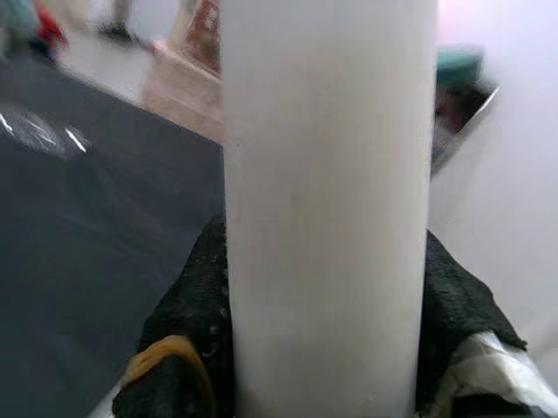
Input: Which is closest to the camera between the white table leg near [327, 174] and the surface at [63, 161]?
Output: the white table leg near [327, 174]
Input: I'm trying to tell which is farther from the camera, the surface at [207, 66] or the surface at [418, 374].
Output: the surface at [207, 66]
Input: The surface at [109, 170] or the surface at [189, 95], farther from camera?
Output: the surface at [189, 95]
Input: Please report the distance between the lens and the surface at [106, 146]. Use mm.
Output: 428 mm
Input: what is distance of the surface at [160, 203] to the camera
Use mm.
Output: 399 mm
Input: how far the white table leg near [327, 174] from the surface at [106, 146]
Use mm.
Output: 440 mm
